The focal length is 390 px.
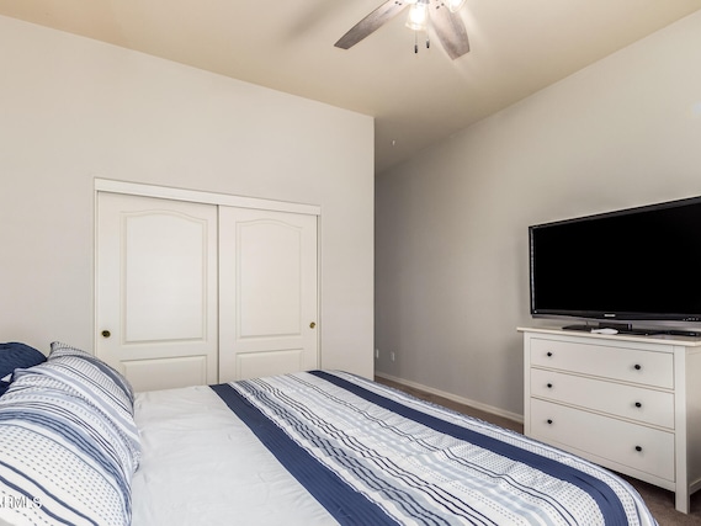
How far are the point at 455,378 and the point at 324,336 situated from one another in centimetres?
157

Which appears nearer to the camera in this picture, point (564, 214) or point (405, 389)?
point (564, 214)

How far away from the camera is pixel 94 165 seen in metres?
2.64

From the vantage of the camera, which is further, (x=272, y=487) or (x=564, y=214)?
(x=564, y=214)

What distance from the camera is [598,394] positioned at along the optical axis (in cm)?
238

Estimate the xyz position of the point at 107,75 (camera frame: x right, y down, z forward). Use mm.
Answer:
(-1690, -1304, 2714)

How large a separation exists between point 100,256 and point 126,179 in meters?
0.57

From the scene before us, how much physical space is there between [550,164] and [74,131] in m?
3.59

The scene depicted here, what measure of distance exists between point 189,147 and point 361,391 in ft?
7.32

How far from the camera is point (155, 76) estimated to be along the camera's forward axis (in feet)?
9.42

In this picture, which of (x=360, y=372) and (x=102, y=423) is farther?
(x=360, y=372)

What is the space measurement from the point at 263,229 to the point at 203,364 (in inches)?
45.6

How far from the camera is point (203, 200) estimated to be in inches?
118

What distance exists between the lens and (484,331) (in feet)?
12.4

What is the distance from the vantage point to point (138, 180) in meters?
2.77

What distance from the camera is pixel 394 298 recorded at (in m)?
5.08

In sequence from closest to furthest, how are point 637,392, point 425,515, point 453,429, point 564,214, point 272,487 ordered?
point 425,515
point 272,487
point 453,429
point 637,392
point 564,214

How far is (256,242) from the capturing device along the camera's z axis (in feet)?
10.6

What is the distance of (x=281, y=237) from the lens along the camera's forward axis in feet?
11.0

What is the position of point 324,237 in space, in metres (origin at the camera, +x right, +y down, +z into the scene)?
(-0.23, -0.24, 3.54)

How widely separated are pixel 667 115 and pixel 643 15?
2.09 feet

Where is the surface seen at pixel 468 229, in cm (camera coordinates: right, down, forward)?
(121, -34, 401)

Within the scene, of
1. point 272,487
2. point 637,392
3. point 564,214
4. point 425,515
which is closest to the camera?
point 425,515
